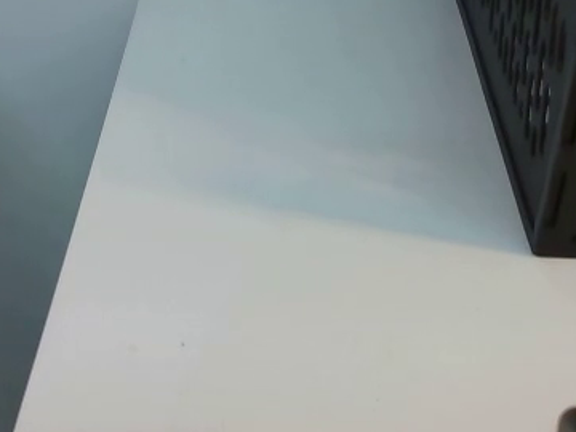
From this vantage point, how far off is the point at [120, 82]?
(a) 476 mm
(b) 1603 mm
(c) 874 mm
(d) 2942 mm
(a) 476 mm
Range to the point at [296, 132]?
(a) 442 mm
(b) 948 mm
(a) 442 mm
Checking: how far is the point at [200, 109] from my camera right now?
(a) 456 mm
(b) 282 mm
(a) 456 mm
